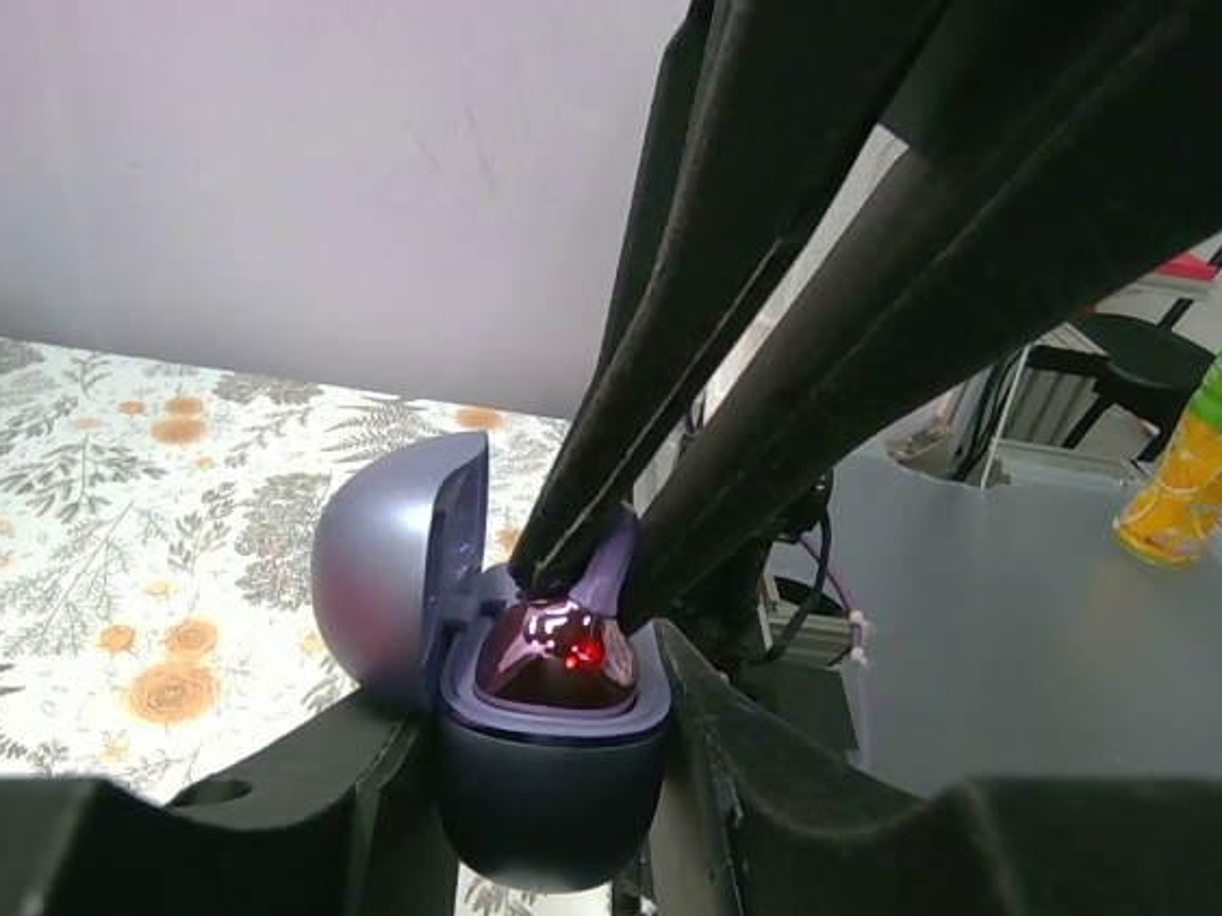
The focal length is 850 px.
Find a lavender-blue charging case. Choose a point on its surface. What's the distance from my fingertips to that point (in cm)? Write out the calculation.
Where the fingertips would meet: at (556, 632), depth ≈ 14.9 cm
Lavender-blue charging case: at (545, 793), depth ≈ 8.9 cm
Forward = object depth - fingertip depth = 8.9 - 14.9 = -6.0 cm
Right of the fingertips ≈ -0.1 cm
Down from the fingertips ≈ 1.0 cm
Straight-line distance = √(forward² + right² + down²) = √((-6.0)² + (-0.1)² + 1.0²) = 6.1 cm
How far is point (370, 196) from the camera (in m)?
0.700
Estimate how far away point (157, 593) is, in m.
0.503
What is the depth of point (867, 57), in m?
0.062
